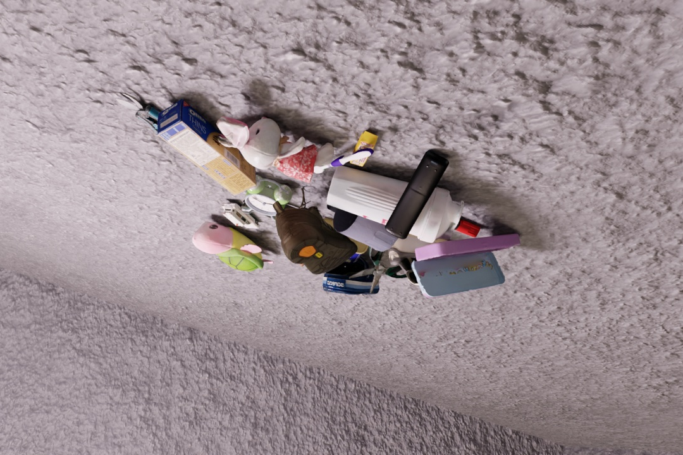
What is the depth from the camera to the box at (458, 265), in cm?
103.3
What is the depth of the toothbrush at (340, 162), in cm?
94.7
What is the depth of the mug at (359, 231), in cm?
111.3
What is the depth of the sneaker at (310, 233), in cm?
112.3
